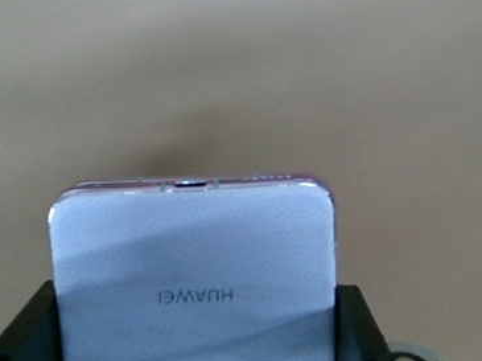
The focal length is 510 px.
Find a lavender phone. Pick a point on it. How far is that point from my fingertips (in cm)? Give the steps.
Where the fingertips would meet: pixel (201, 301), depth ≈ 16.4 cm
Lavender phone: pixel (196, 286), depth ≈ 13.1 cm
Ahead = object depth − fingertip depth = 13.1 − 16.4 = -3.3 cm
Right of the fingertips ≈ 0.1 cm
Down from the fingertips ≈ -1.6 cm
Distance = √(ahead² + right² + down²) = √((-3.3)² + 0.1² + (-1.6)²) = 3.7 cm
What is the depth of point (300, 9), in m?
0.317
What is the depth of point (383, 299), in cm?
36.8
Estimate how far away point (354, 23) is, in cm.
32.2
